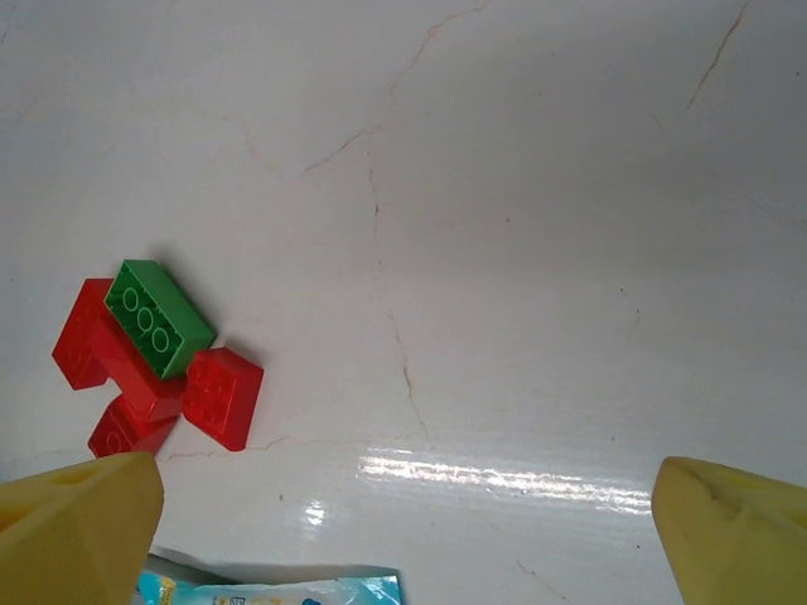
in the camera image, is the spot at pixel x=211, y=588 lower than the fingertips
yes

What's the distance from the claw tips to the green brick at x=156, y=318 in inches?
8.3

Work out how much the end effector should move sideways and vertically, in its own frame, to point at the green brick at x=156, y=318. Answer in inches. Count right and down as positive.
[-5.2, 2.0]

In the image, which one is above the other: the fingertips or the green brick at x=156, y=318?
the green brick at x=156, y=318

